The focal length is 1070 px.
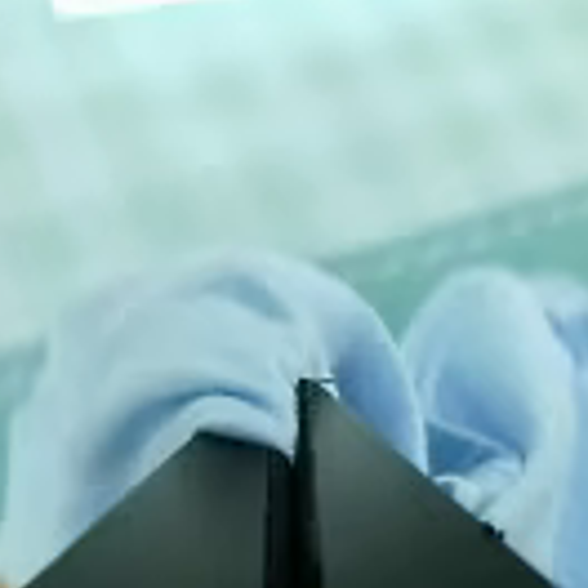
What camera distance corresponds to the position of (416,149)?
0.708 metres

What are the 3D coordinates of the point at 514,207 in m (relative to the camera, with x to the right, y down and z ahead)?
(0.147, -0.058, 0.713)

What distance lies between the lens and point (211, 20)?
703 millimetres

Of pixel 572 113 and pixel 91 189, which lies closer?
pixel 91 189

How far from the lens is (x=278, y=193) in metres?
0.659

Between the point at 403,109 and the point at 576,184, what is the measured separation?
13.3 cm

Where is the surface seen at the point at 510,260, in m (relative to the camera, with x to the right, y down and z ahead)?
(0.140, -0.022, 0.693)

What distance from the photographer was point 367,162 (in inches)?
27.19

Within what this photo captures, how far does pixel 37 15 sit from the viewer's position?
2.174 feet

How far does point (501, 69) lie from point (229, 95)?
8.22 inches

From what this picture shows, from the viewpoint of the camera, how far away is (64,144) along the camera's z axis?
0.628 metres

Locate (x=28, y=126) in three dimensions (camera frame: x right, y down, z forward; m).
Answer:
(-0.155, -0.098, 0.626)

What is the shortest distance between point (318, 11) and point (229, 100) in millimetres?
108

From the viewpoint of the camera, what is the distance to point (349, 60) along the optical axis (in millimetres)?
724

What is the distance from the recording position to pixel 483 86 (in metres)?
0.749

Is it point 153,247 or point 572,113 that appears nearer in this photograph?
point 153,247

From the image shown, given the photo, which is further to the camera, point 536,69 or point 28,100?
point 536,69

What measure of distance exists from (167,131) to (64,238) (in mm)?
100

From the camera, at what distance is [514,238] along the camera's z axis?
2.301ft

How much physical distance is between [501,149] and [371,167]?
0.102 m
